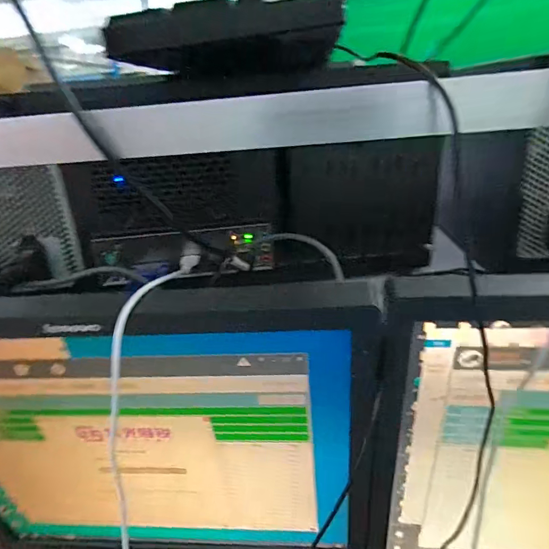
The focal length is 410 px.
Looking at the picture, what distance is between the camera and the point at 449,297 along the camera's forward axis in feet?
0.78

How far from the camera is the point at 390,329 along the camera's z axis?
245mm

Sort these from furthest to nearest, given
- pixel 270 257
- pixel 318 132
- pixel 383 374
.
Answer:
pixel 270 257, pixel 383 374, pixel 318 132

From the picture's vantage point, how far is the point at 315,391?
27.1 cm

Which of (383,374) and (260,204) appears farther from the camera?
(260,204)

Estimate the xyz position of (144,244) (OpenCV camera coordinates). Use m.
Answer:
(-0.118, -0.027, 0.363)

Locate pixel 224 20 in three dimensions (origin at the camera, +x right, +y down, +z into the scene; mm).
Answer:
(-29, -147, 237)

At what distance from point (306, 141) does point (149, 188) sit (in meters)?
0.17

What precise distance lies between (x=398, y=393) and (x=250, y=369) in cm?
10.2

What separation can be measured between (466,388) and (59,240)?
1.126ft

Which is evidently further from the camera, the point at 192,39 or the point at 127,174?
the point at 127,174

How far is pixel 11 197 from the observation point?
33.3 cm

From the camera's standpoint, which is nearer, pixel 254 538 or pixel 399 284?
pixel 399 284

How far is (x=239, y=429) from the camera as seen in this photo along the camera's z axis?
0.978 feet

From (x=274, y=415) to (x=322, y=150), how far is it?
0.22 meters

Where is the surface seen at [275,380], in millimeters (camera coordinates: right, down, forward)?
(1, 71, 268)

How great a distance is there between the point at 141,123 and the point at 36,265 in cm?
20.7

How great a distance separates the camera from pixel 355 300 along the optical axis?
24.2 centimetres

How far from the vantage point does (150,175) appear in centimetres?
34.1

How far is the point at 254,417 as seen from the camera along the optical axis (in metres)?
0.29

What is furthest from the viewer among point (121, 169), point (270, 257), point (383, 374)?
point (270, 257)

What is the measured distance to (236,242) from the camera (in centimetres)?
37.0

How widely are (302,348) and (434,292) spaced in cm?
8.6
